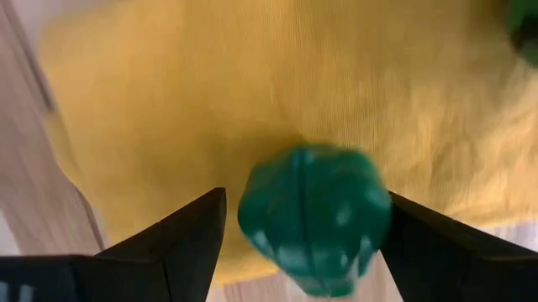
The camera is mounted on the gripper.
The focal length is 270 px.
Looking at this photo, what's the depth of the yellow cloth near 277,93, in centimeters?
approximately 9.7 centimeters
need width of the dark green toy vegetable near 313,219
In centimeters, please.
approximately 4.9 centimeters
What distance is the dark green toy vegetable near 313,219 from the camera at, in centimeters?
approximately 7.6 centimeters
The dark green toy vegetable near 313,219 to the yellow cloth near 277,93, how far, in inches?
approximately 1.8 inches
